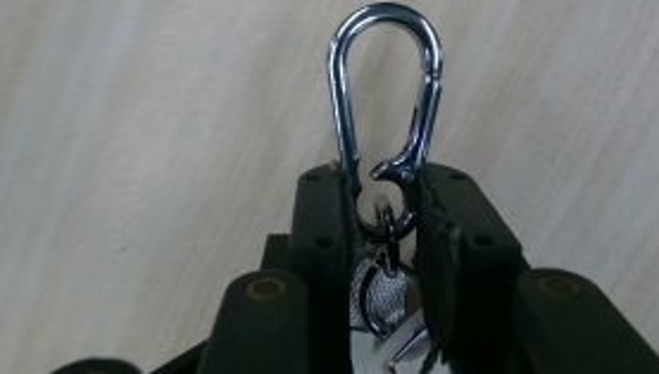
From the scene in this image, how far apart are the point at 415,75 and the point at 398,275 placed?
5.6 centimetres

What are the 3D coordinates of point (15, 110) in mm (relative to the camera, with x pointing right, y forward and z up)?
(-77, 127, 19)

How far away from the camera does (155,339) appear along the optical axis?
139 mm

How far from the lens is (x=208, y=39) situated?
0.403ft

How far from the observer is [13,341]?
0.14m

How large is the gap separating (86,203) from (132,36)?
43 millimetres

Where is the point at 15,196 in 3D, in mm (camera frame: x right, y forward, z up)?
(-79, 131, -2)

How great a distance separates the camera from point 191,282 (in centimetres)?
13.5

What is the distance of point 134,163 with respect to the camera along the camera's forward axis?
0.424 ft

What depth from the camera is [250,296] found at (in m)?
0.07

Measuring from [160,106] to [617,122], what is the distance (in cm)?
11.3

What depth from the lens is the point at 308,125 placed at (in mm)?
127

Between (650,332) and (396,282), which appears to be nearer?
(396,282)

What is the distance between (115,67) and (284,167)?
4.7 centimetres

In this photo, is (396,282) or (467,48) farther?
(467,48)

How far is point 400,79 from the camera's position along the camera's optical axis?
0.408ft

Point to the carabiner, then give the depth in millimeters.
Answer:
(386, 91), 124 millimeters

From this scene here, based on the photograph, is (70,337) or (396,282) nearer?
(396,282)
